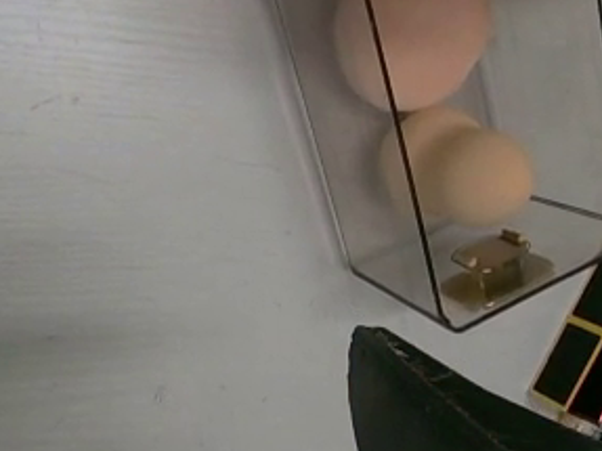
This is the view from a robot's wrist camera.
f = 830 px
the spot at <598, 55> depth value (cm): 36.0
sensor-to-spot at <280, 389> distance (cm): 32.9
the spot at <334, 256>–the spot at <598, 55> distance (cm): 13.7
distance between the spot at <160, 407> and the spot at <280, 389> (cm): 5.0
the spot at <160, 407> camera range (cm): 30.8
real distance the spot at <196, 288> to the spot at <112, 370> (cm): 4.3
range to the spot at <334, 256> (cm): 32.8
